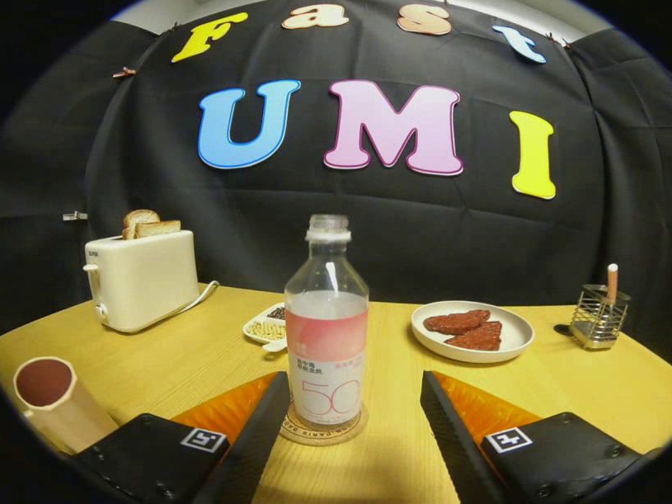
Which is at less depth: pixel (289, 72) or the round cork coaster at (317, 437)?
round cork coaster at (317, 437)
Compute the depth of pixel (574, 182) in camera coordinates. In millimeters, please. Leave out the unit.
519
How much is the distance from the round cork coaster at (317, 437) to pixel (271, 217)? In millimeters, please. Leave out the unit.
599
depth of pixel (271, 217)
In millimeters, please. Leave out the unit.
675
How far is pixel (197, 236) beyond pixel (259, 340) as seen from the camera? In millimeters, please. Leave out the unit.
395
